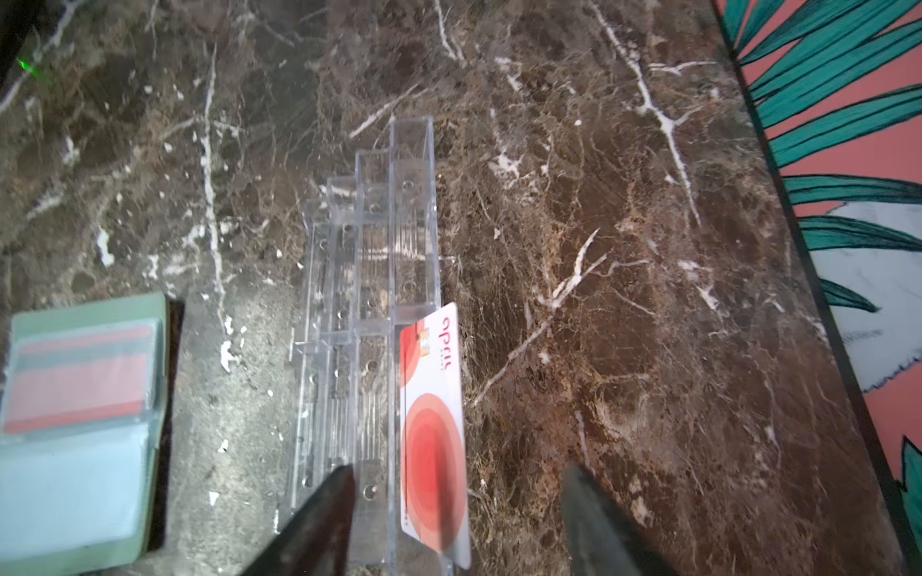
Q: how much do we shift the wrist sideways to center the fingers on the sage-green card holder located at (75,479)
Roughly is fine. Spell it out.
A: left: twenty-four centimetres
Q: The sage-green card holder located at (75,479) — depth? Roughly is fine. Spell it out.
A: twenty centimetres
